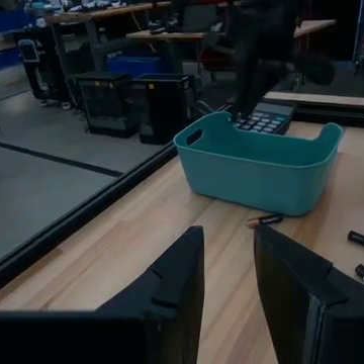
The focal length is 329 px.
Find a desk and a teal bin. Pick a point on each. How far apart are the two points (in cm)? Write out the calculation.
Desk: at (173, 216), depth ≈ 42.9 cm
Teal bin: at (258, 167), depth ≈ 37.4 cm
Difference across the image ≈ 11.8 cm
Depth difference = 42.9 - 37.4 = 5.5 cm
Distance = sqrt(difference across the image^2 + depth difference^2) = sqrt(11.8^2 + 5.5^2) = 13.0 cm
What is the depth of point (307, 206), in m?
0.393
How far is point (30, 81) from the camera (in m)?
3.731
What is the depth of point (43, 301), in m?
0.327
